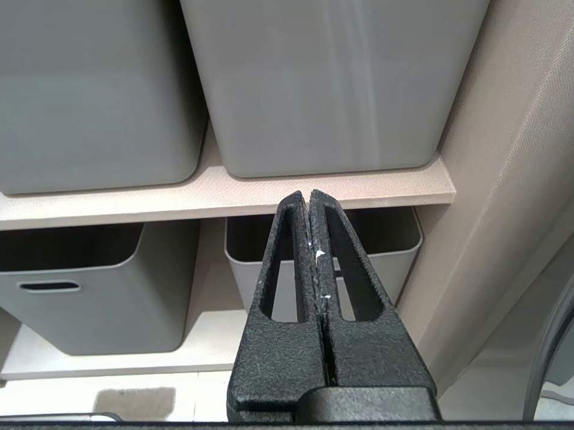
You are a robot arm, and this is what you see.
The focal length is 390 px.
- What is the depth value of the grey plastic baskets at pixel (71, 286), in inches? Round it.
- about 20 inches
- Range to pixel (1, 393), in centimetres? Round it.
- about 69 centimetres
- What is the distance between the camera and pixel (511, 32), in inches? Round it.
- about 11 inches
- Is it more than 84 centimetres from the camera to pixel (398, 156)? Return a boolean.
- false
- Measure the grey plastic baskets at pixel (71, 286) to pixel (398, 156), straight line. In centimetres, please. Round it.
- about 45 centimetres
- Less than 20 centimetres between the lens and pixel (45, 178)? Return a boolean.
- false
